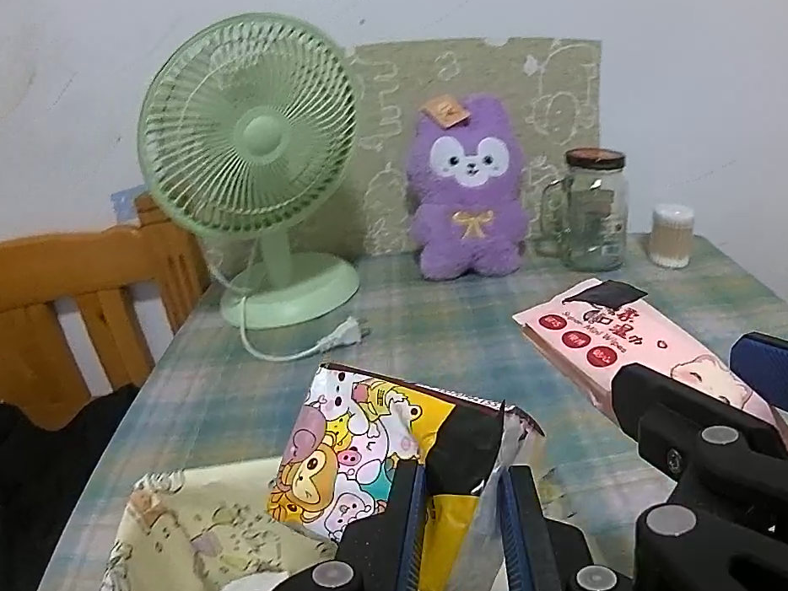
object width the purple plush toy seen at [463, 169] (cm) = 12.6
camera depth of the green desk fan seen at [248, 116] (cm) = 39.6
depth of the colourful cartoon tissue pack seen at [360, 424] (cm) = 14.2
